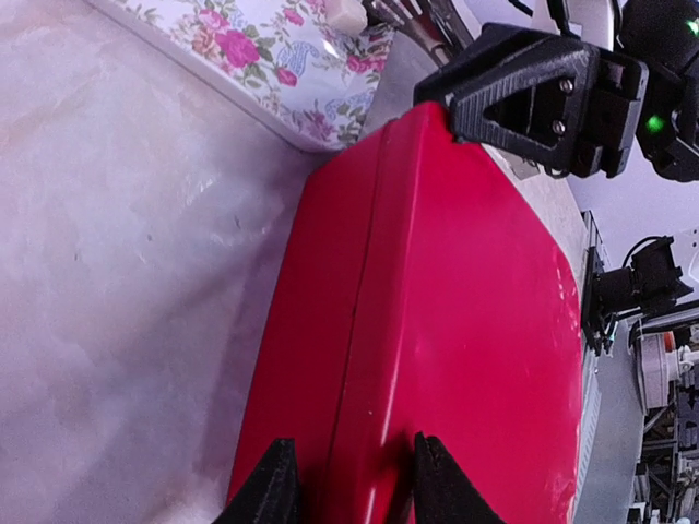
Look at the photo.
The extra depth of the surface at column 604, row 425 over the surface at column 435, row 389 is 324 millimetres.
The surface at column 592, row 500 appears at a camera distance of 359 millimetres.
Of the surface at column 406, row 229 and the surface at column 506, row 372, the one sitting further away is the surface at column 506, row 372.
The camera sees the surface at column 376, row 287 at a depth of 107 millimetres.
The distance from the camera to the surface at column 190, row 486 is 110 millimetres.
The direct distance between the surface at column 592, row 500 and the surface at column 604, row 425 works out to 111 millimetres.
